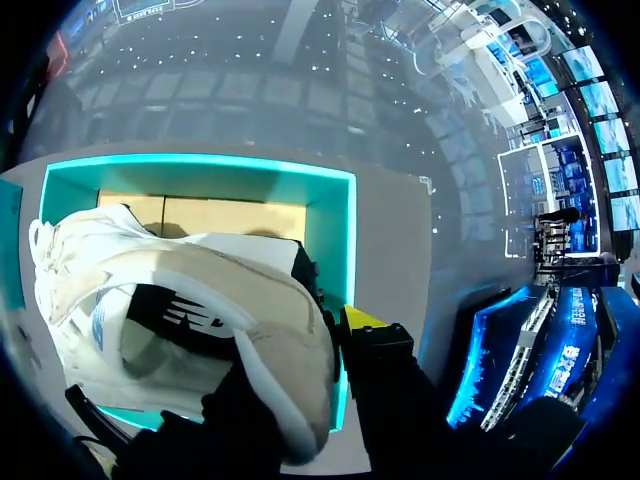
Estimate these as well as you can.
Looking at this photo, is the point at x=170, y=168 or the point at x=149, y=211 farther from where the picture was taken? My answer is the point at x=149, y=211.
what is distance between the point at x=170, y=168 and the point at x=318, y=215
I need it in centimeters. roughly 17.8cm
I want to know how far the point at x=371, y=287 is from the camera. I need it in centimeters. Maybe 35.9cm.
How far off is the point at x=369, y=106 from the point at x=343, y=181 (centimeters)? I get 29.8cm.
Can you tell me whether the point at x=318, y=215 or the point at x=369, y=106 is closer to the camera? Going with the point at x=318, y=215.
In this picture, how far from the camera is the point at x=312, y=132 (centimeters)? It's about 33.4cm away.
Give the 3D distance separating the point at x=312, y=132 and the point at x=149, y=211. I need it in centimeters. roughly 28.8cm
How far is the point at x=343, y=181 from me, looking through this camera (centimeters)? It's roughly 19.3cm from the lens.
